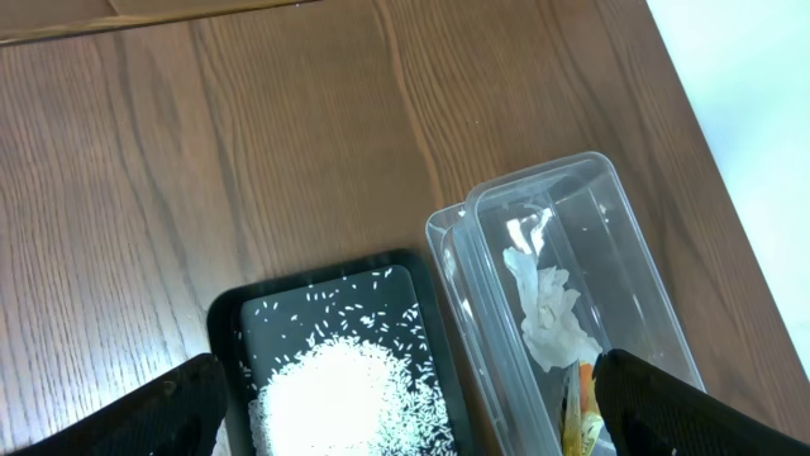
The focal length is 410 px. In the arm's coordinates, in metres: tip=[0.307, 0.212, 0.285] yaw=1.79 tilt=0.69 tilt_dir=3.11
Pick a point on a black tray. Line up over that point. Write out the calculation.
Black tray: pixel (229, 322)
Going straight down, the gripper lands at: (340, 329)
Error right in the image ≈ -0.097 m
Error up in the image ≈ 0.005 m
Image right, in the arm's axes = (cos(yaw), sin(yaw)) = (cos(1.79), sin(1.79)) = (-0.217, 0.976)
Image up, in the arm's axes = (-sin(yaw), cos(yaw)) = (-0.976, -0.217)
Move = error right * image right + error up * image up = -0.097 * (-0.217, 0.976) + 0.005 * (-0.976, -0.217) = (0.016, -0.096) m
Goal = tip + move = (0.307, 0.212) + (0.016, -0.096) = (0.323, 0.116) m
Distance to move = sqrt(0.016^2 + (-0.096)^2) = 0.097 m
Lined up before moving (within 0.02 m)? 0.097 >= 0.02, so no
